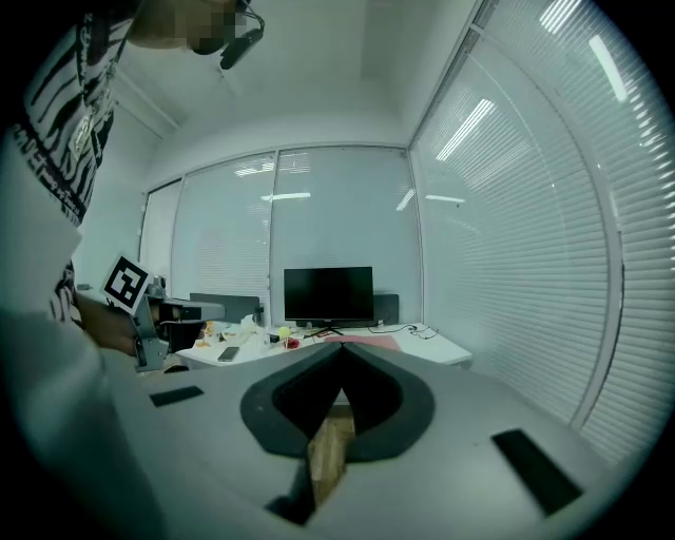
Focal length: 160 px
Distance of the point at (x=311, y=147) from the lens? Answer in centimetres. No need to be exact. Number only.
130

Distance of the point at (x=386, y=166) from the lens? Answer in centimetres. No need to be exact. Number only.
129

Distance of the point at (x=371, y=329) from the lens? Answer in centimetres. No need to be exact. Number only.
114

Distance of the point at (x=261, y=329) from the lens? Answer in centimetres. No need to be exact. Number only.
103

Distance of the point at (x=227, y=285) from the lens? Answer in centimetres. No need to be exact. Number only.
124

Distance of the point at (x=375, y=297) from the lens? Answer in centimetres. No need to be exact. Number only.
120

